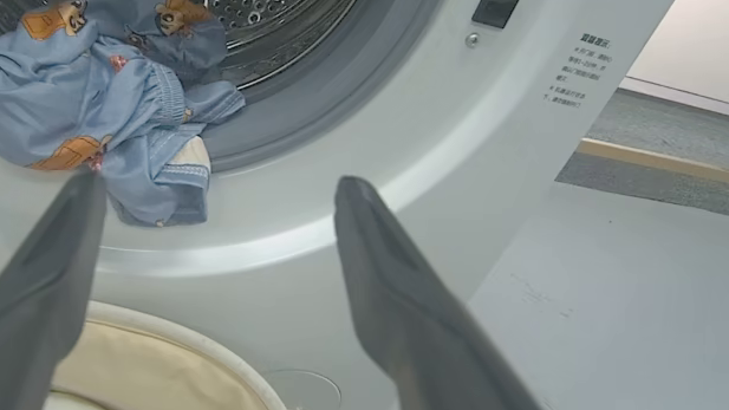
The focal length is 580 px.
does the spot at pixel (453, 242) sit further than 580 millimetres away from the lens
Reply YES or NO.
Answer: NO
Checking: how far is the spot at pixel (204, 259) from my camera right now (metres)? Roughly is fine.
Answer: 0.40 metres
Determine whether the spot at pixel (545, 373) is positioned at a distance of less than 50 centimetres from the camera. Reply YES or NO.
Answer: NO
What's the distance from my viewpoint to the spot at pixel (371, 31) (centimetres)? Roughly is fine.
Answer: 34 centimetres
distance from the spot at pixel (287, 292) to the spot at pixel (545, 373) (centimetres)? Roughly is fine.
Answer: 52 centimetres
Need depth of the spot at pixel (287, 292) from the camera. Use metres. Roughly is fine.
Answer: 0.45 metres
